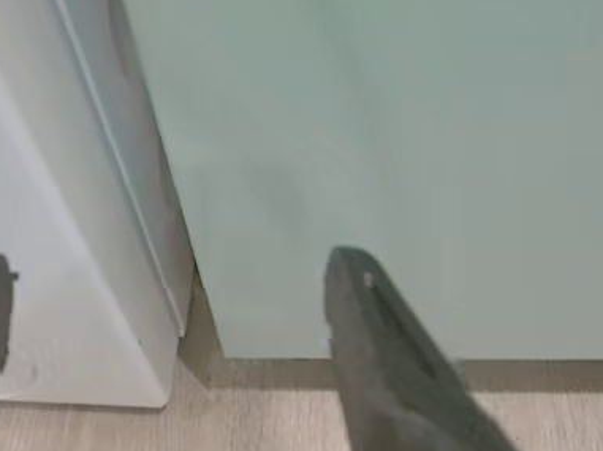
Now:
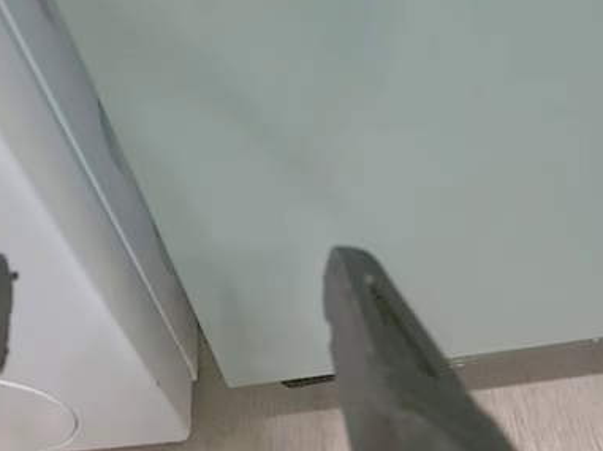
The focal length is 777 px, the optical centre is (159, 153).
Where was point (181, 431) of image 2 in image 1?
[158, 395]
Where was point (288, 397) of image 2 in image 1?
[286, 373]
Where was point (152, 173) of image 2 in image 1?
[170, 79]
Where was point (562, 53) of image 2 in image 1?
out of view
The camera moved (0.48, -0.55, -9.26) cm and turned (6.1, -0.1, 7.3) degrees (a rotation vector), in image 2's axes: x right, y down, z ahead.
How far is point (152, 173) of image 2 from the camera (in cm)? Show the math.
Match in image 1: (170, 79)
Lens distortion: small
Corrected for the turn = (170, 79) rotated by (-6.1, 0.1, -7.3) degrees = (167, 161)
Parallax in x = 167 - 152 = 15 px
Pixels from centre = 167 - 159 = 8 px
Depth = (focal length * move right - pixels from centre * move ahead) / parallax = (777 * 0.48 - 8 * (-9.26)) / 15 = (372.96 - (-74.08)) / 15 = 447.04 / 15 = 29.8 cm
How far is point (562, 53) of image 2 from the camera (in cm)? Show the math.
Match in image 1: out of view, so can't triangulate
Depth ≈ 25.8 cm
